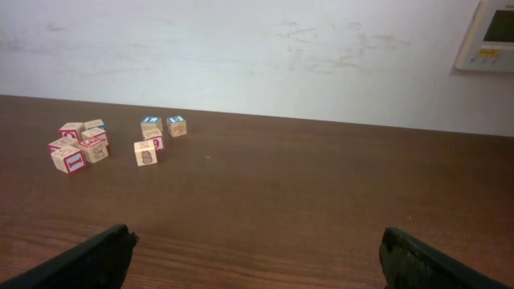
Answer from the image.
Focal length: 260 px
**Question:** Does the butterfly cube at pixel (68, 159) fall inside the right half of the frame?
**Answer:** no

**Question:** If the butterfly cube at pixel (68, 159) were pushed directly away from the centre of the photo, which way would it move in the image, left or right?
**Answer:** left

